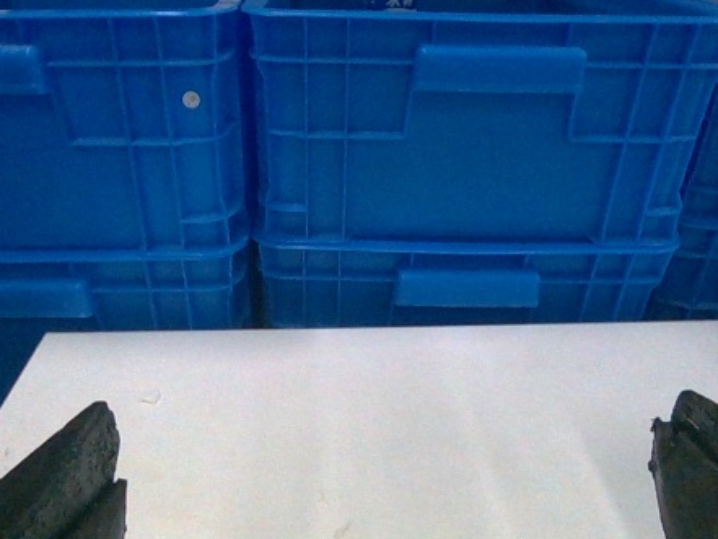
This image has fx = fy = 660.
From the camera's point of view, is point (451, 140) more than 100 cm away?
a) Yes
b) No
b
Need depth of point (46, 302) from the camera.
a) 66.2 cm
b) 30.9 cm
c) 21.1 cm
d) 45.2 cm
d
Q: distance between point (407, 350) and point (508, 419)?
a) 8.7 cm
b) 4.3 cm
a
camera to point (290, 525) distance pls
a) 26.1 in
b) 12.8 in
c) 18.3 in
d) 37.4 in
b
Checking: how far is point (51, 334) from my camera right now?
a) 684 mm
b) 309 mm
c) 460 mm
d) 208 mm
c
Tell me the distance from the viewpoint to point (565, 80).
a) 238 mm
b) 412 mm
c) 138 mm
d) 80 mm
b
